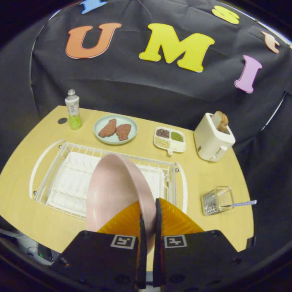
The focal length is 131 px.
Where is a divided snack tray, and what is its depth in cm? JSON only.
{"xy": [170, 139], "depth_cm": 63.9}
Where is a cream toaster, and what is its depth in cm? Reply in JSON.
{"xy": [214, 137], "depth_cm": 50.5}
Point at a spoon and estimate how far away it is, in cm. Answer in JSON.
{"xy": [243, 203], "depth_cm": 29.6}
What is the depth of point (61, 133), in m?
0.529
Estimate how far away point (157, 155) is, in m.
0.566
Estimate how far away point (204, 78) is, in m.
0.594
